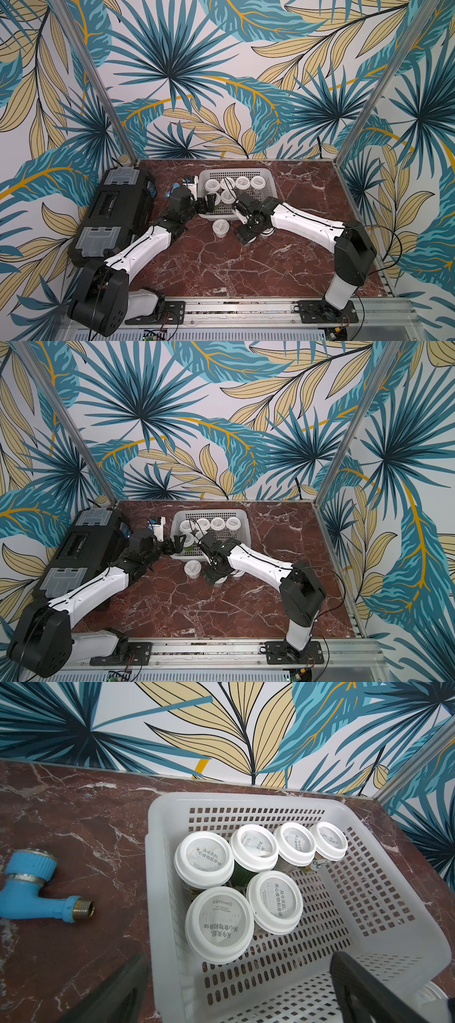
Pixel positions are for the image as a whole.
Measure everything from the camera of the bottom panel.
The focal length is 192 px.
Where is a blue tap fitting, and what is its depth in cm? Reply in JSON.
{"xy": [25, 895], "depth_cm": 20.4}
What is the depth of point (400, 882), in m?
0.290
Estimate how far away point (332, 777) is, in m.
0.594
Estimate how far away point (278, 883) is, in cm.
24.6
